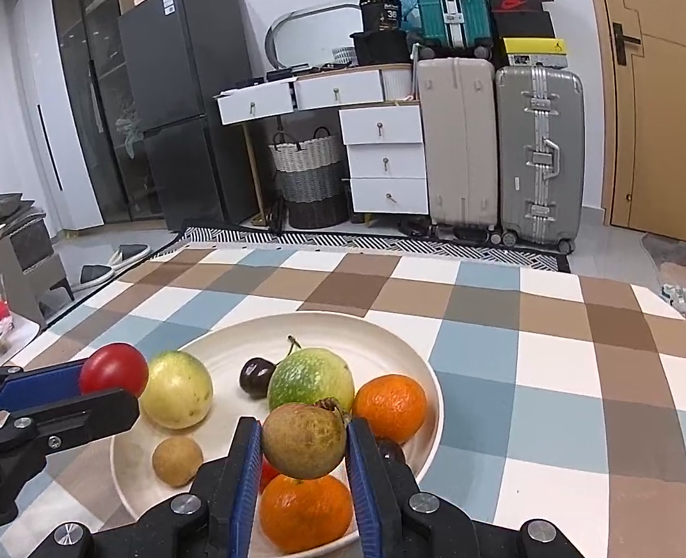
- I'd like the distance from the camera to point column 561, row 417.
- Estimated at 20.7 cm.
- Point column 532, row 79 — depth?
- I'd say 118.4 cm.
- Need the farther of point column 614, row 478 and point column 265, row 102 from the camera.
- That would be point column 265, row 102.
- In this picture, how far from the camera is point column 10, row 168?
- 231.8 cm, roughly.
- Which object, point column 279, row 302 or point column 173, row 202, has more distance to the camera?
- Point column 173, row 202 is the farther one.
